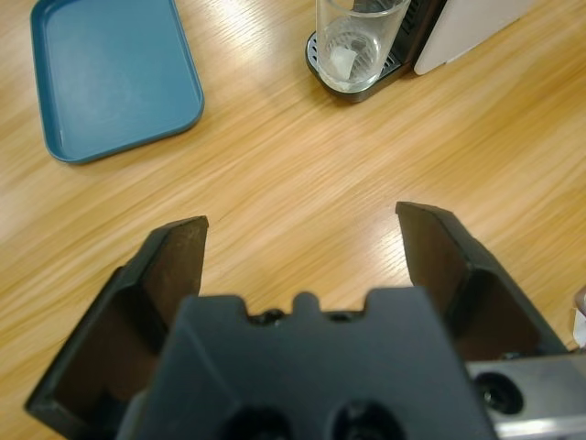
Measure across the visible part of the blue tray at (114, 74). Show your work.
True size ≈ 17.7 cm
Opposite edges: (35, 85), (192, 61)
Size in pixels = √((192 − 35)² + (85 − 61)²) = 159 px
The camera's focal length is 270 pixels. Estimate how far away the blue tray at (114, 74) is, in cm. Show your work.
Distance from the camera = focal length × true size / size in pixels = 270 × 17.7 / 159 = 30.1 cm
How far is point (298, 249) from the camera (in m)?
0.267
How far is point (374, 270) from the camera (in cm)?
26.3
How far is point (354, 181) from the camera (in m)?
0.278
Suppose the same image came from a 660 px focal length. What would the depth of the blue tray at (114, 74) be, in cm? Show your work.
Distance from the camera = focal length × true size / size in pixels = 660 × 17.7 / 159 = 73.5 cm
